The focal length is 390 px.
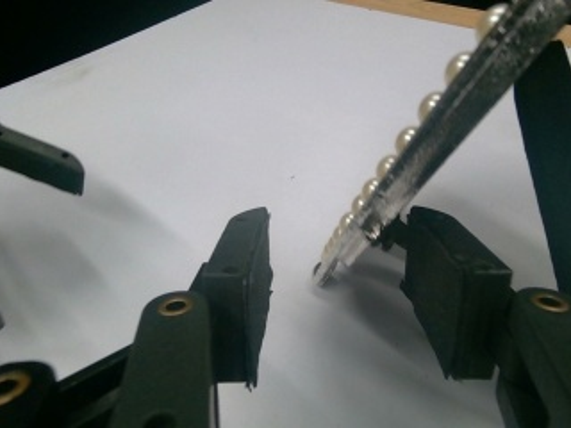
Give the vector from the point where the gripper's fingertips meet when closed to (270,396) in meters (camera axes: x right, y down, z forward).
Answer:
(-0.021, 0.066, 0.042)

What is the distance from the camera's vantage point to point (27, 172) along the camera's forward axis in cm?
19.0

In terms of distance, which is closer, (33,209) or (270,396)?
(270,396)

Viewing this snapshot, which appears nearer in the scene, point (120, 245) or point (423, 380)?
point (423, 380)

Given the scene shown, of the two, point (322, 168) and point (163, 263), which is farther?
point (322, 168)

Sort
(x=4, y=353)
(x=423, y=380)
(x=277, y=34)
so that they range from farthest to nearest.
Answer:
(x=277, y=34) > (x=4, y=353) > (x=423, y=380)

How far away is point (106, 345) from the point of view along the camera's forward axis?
179 millimetres

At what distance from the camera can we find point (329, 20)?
39.7 cm

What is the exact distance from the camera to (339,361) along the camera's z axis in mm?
159

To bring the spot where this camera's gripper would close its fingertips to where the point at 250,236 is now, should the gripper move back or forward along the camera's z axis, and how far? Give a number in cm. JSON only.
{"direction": "back", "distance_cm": 2.6}

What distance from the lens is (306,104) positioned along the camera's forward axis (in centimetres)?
29.4

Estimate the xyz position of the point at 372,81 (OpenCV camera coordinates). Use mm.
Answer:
(69, -106, 304)

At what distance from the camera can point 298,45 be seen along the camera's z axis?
36.6 cm

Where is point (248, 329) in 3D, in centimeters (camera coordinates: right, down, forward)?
(-0.7, 2.1, 7.3)

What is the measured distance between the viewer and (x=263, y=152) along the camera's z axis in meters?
0.259

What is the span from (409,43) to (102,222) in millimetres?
291

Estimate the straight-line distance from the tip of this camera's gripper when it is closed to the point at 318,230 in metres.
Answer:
0.096

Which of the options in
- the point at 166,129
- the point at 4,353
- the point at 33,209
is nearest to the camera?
the point at 4,353

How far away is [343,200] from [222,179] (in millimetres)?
79

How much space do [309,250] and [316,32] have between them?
0.268 meters

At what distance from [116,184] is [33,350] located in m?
0.110

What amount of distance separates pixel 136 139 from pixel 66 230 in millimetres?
87

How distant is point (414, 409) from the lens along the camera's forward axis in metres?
0.142

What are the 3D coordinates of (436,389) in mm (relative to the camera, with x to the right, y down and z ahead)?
(58, 68, 146)

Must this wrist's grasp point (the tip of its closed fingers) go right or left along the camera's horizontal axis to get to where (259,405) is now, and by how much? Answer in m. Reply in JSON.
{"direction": "left", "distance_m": 0.025}

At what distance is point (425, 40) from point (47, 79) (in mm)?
353

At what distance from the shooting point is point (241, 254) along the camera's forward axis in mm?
78
